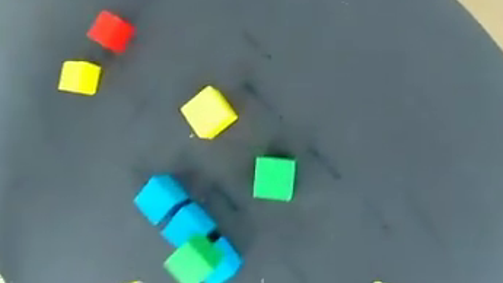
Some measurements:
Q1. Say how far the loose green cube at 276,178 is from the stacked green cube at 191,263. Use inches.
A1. 3.6 inches or so.

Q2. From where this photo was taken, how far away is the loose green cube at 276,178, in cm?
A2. The camera is 23.7 centimetres from the loose green cube at 276,178.

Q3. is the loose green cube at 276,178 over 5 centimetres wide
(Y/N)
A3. N

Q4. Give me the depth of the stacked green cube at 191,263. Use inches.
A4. 8.6 inches or so.

